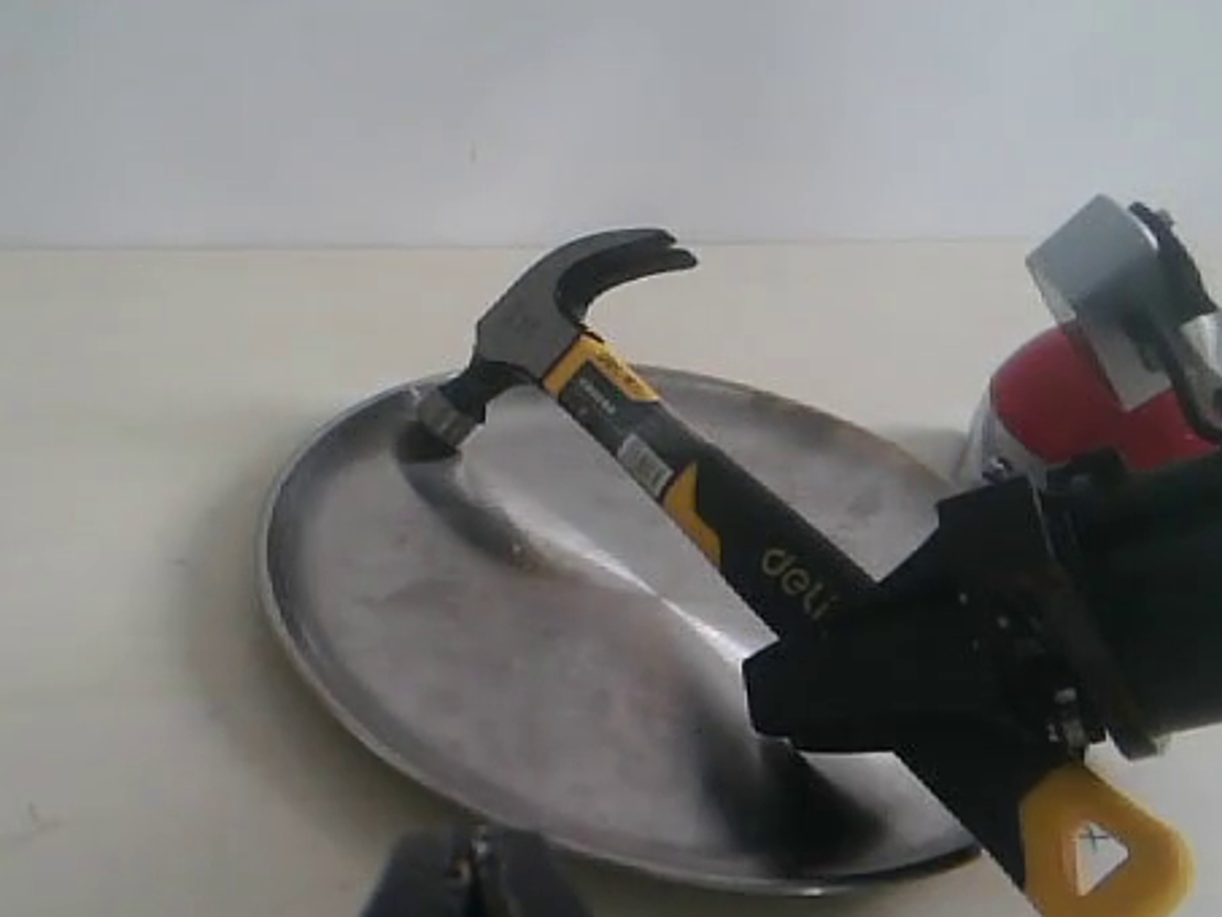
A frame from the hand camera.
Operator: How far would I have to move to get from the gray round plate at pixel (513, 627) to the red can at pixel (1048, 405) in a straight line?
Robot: It comes to 21.2 cm.
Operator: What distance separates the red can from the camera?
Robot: Looks like 46.9 cm.
